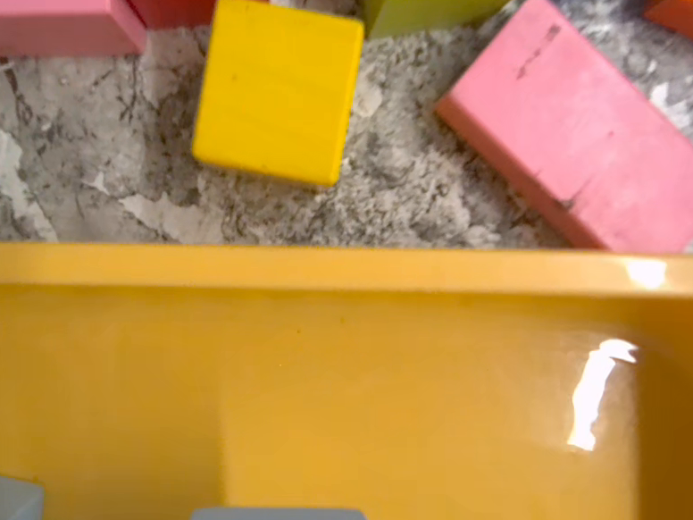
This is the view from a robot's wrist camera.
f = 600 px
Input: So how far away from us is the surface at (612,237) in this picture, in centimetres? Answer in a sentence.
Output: The surface at (612,237) is at a depth of 13.9 centimetres.
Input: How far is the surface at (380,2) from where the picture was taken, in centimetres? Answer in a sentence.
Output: The distance between the lens and the surface at (380,2) is 12.4 centimetres.
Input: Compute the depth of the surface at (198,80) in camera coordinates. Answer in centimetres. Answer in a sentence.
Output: In camera coordinates, the surface at (198,80) has a depth of 14.0 centimetres.
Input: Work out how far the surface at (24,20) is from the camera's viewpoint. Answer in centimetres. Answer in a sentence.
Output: Along the camera's viewing axis, the surface at (24,20) is 11.1 centimetres out.
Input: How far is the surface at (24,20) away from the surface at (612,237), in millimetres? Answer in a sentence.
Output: A string stretched from the surface at (24,20) to the surface at (612,237) would measure 129 millimetres.
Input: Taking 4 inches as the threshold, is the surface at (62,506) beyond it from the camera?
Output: yes
